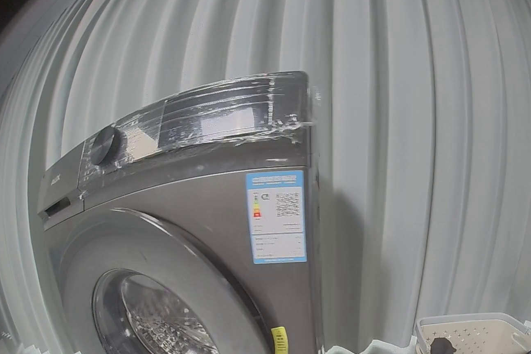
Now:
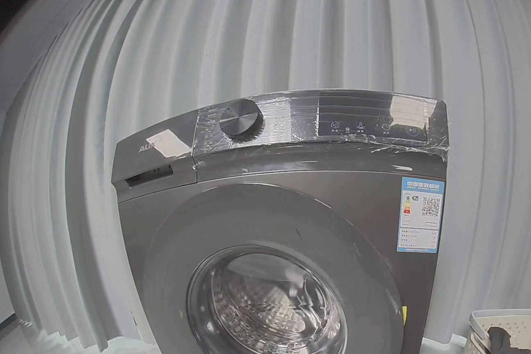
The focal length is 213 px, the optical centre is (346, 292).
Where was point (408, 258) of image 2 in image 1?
[269, 271]
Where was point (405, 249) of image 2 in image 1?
[263, 260]
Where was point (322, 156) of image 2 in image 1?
[166, 168]
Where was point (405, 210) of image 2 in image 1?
[255, 213]
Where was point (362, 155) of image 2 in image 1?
[201, 158]
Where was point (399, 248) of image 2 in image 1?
[256, 260]
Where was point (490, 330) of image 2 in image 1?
[433, 343]
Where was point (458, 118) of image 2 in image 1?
[406, 105]
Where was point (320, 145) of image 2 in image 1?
[160, 158]
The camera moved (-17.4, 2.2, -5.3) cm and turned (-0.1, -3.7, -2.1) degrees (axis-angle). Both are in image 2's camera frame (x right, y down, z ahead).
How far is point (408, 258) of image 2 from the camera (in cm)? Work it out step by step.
Same point in image 1: (269, 271)
Lens distortion: small
Without the rotation = (269, 271) rotated by (0.1, 3.7, 2.1) degrees = (285, 269)
Disparity in x = 285 - 408 = -123 px
Pixels from centre = 285 - 346 = -61 px
Depth = (focal length · move right - pixels from centre · move ahead) / disparity = (213 · (-17.4) - (-61) · (-5.3)) / (-123) = (-3706.2 - 323.3) / (-123) = -4029.5 / (-123) = 32.8 cm
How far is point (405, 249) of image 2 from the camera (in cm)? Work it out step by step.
Same point in image 1: (263, 260)
Lens distortion: small
Without the rotation = (263, 260) rotated by (0.1, 3.7, 2.1) degrees = (280, 258)
Disparity in x = 280 - 405 = -125 px
Pixels from centre = 280 - 346 = -66 px
Depth = (focal length · move right - pixels from centre · move ahead) / disparity = (213 · (-17.4) - (-66) · (-5.3)) / (-125) = (-3706.2 - 349.8) / (-125) = -4056 / (-125) = 32.4 cm
